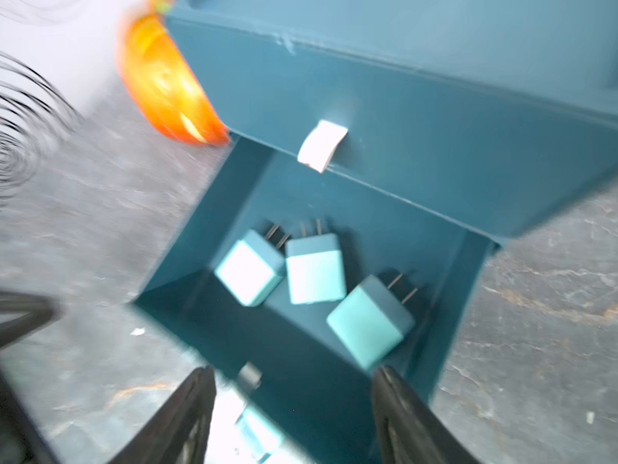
Query: Find the left/right offset of the orange pumpkin at <165, 89> relative to the tips of the gripper. (Unit: inches) Leave out the unit. Use signs: + is right.
Result: -5.7
Query: Estimate depth: the orange pumpkin at <165, 89>. (Unit: inches) Leave out the unit.
Result: 11.4
